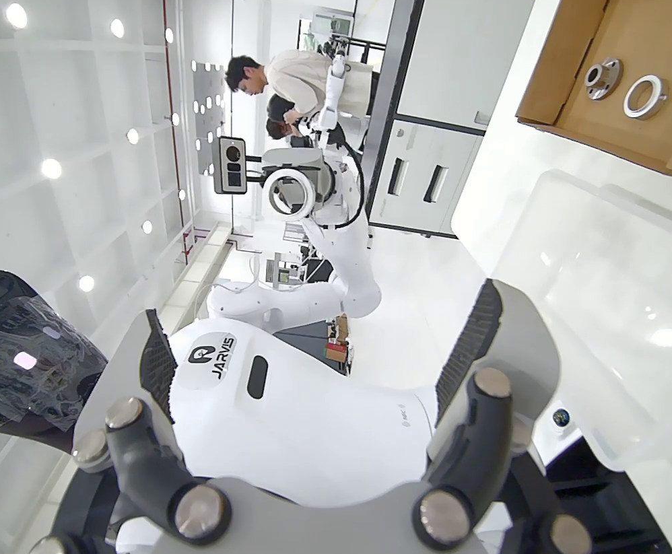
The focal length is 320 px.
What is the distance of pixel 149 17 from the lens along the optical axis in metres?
4.740

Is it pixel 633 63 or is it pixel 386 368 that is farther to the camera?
pixel 386 368

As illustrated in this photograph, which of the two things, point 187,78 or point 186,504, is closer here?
point 186,504

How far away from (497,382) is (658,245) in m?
0.430

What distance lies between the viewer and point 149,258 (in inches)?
211.17

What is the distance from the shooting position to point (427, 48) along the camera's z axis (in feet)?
2.909

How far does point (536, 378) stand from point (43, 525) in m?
5.504

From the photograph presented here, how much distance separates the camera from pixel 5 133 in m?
2.929

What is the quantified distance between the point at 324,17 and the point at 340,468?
6516mm

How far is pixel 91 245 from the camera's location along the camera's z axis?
414.9 centimetres

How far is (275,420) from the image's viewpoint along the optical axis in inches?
15.04

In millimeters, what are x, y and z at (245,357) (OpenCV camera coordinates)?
(-123, 107, 417)

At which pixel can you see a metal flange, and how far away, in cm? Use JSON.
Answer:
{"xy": [601, 79], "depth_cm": 43.9}

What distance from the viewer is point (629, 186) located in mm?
400

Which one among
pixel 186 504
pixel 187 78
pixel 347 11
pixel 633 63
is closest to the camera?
pixel 186 504

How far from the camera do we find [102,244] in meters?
4.207

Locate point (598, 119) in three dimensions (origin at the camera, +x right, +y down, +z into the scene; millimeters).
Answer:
(371, -224, 456)

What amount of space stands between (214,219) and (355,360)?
434.6cm
